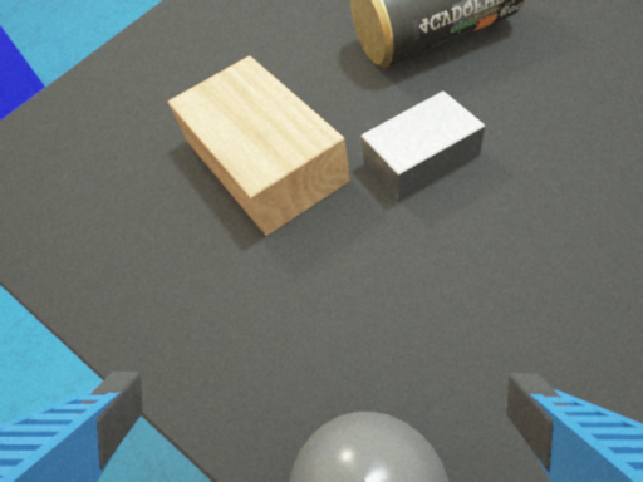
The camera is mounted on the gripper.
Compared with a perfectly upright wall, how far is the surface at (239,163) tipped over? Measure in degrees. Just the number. 90
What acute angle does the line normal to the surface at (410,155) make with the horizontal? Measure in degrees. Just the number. 90
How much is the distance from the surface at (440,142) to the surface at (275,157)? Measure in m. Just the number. 0.103
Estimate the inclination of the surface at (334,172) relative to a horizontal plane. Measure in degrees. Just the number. 90
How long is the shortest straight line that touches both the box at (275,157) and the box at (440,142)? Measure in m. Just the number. 0.016
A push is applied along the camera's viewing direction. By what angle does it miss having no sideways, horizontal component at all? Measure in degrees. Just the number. 35
